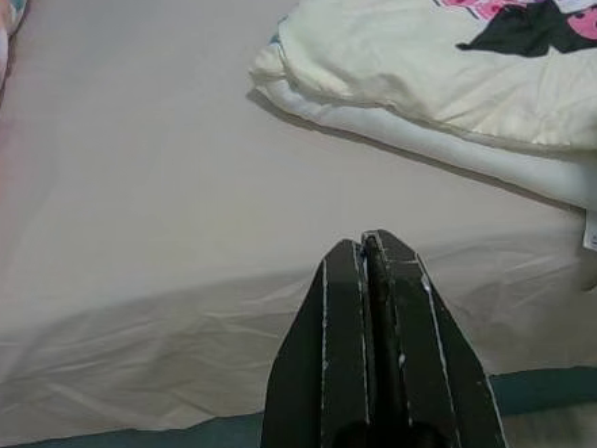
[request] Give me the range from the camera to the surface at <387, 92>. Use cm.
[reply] Approximately 47.2 cm.
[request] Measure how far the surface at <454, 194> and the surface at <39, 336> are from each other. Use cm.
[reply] Approximately 39.1 cm.
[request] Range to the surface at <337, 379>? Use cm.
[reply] Approximately 7.2 cm.
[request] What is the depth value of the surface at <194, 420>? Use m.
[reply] Approximately 0.646 m.
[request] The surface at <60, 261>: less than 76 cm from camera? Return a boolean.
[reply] True
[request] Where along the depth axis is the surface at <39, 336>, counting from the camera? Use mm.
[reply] Approximately 522 mm.
